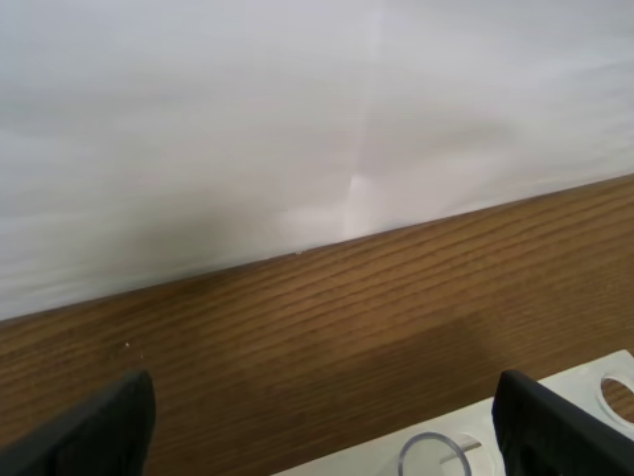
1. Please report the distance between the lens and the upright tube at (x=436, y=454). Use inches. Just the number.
8.5
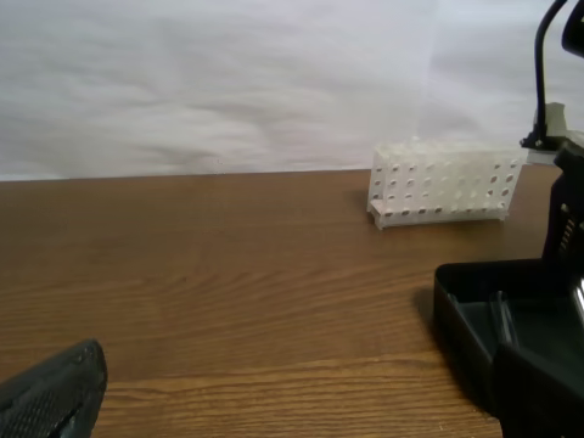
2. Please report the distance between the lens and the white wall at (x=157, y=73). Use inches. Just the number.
21.5
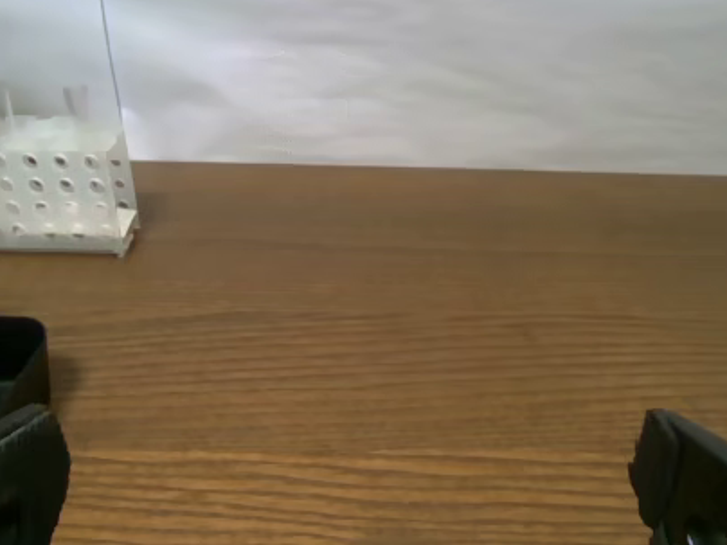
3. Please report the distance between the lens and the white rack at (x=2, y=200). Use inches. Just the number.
17.1
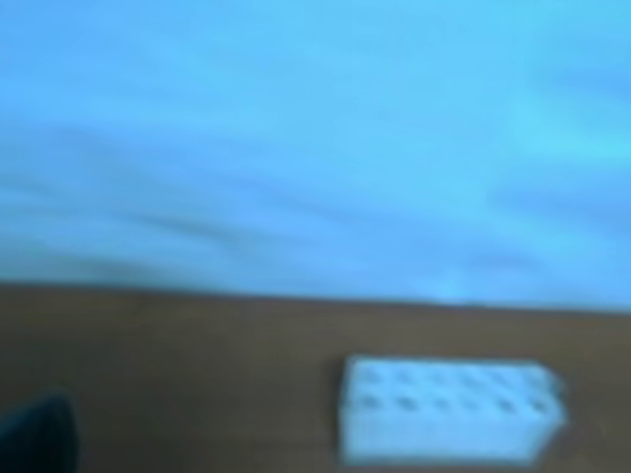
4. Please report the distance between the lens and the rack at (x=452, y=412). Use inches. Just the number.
19.2
